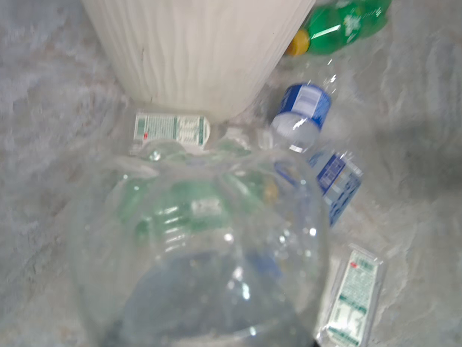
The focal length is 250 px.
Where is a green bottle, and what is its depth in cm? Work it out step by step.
Pixel: (348, 20)
Edge pixels: (328, 4), (346, 44)
Size in the image = sqrt((346 - 328)^2 + (44 - 4)^2) = 44 px
Actual size: about 5.5 cm
Distance from the camera = focal length * actual size / size in the image = 250 * 5.5 / 44 = 31.2 cm
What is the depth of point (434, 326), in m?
0.283
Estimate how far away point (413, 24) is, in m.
0.422
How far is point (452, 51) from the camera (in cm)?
41.2
